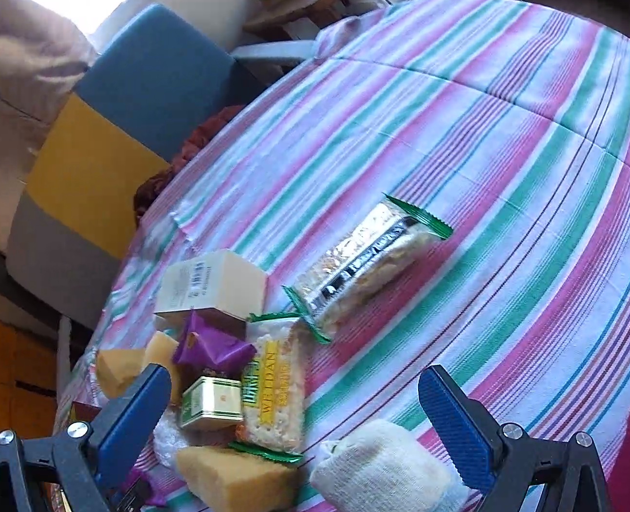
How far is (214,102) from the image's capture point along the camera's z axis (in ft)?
2.52

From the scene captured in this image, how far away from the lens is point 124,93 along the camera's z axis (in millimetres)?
644

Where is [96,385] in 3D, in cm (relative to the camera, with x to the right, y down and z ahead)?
(-37.9, 22.1, 37.8)

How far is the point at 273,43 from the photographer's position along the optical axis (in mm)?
613

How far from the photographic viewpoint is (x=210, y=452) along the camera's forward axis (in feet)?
0.51

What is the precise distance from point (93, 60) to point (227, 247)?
3.142 ft

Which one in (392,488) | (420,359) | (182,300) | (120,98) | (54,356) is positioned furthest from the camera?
(54,356)

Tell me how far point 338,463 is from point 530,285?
0.14 meters

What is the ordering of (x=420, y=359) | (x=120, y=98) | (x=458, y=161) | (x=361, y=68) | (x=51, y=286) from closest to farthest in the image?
(x=420, y=359), (x=458, y=161), (x=361, y=68), (x=120, y=98), (x=51, y=286)

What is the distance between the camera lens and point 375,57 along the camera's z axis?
323 millimetres

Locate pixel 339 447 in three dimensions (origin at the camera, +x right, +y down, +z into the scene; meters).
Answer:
(0.014, 0.094, 0.125)

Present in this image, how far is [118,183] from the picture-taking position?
2.478 feet

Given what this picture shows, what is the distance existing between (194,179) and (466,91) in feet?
1.26

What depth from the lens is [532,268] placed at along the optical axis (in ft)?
0.47

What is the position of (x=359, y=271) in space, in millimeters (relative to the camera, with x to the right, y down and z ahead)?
(28, 9, 182)

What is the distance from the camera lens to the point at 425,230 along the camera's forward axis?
0.573ft

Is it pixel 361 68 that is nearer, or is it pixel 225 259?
pixel 225 259

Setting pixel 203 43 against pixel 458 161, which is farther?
pixel 203 43

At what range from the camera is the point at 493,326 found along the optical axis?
14.3 cm

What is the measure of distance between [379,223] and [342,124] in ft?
0.51

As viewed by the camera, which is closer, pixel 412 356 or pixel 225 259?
pixel 412 356

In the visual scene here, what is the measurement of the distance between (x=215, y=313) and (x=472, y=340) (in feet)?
0.59

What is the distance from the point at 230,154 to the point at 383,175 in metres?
0.26
